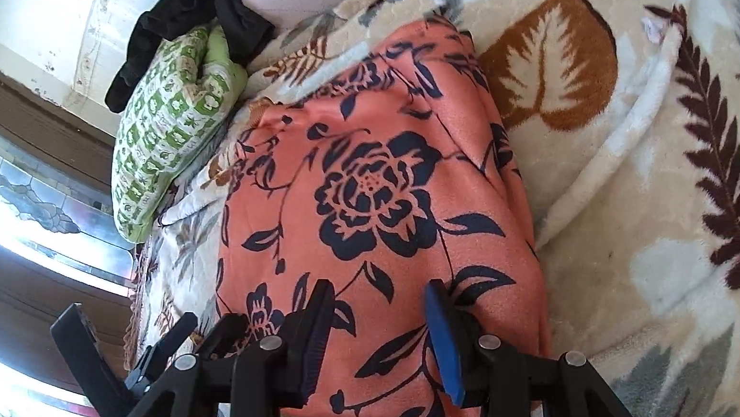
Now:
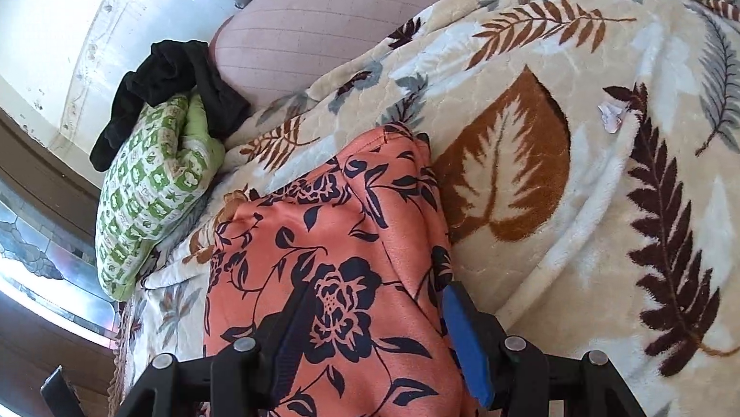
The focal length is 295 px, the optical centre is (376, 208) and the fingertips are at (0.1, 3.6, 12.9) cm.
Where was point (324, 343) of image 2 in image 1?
[357, 233]
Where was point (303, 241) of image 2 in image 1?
[339, 129]
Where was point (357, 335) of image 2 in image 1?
[419, 219]
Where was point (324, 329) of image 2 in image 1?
[354, 213]
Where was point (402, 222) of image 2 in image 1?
[458, 91]
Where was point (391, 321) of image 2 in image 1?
[456, 196]
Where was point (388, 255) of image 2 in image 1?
[446, 127]
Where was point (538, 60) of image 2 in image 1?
out of view
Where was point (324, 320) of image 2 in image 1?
[355, 203]
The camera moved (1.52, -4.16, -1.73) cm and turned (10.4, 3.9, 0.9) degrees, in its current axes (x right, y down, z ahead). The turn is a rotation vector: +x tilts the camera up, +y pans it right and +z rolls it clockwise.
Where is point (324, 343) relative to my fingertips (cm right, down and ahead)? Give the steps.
Match in image 1: (357, 233)
Lens distortion: too large to triangulate
Depth by eye ≈ 16.2 cm
Right of the camera ≈ -3.1 cm
Down from the camera ≈ 8.1 cm
Offset = (right, down, depth) − fingertips = (-3.1, 8.1, 16.2) − (0.1, 3.6, 12.9) = (-3.2, 4.5, 3.3) cm
Would closing now pinch that exact spot? no
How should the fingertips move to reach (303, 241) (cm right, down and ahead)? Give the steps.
Match in image 1: (339, 129)
Lens distortion: small
Corrected for the turn = (339, 129) rotated by (-10.4, -3.9, -0.9) degrees = (319, 185)
Parallax in y = 185 − 241 = -56 px
Pixels from centre = 185 − 208 = -23 px
Depth = (focal length × move down − pixels from centre × move ahead) ÷ parallax = (295 × (-4.16) − (-23) × (-1.73)) ÷ (-56) = (-1227.2 − 39.79) ÷ (-56) = -1266.99 ÷ (-56) = 22.6 cm
Right of the camera ≈ -5.8 cm
Down from the camera ≈ 2.6 cm
Offset = (right, down, depth) − fingertips = (-5.8, 2.6, 22.6) − (0.1, 3.6, 12.9) = (-5.9, -1.0, 9.7) cm
Would closing now pinch that exact spot? no
